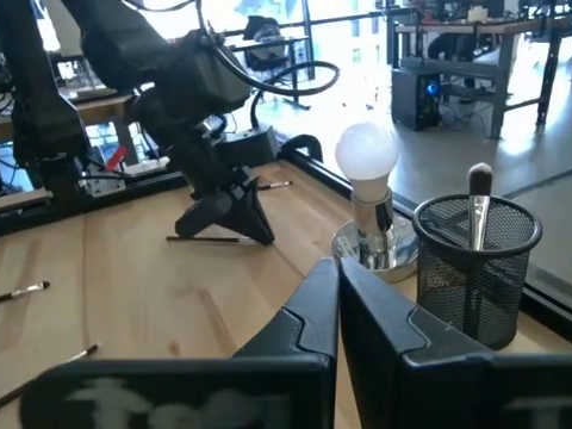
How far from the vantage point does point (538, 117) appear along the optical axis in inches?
126.62

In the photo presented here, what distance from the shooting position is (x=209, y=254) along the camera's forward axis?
47.3 centimetres

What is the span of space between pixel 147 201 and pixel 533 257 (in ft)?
5.633

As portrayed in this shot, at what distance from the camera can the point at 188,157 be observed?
413 millimetres

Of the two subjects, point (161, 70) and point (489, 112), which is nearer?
point (161, 70)

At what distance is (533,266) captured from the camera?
1635 mm

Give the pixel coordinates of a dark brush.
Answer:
(204, 238)

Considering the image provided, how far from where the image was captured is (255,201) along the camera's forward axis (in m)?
0.460

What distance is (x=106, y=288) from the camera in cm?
43.5

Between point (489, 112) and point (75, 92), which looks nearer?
point (75, 92)

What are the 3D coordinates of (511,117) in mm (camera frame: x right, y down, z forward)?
(2050, -882, 3385)

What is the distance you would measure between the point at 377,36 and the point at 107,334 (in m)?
4.912

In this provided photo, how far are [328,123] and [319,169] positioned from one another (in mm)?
3189

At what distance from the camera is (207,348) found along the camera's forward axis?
34.0cm

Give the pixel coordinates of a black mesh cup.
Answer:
[478, 268]

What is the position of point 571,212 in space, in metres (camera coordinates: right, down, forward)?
(1.517, -0.009, 1.965)

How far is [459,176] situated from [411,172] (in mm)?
311

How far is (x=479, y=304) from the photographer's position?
0.908 feet
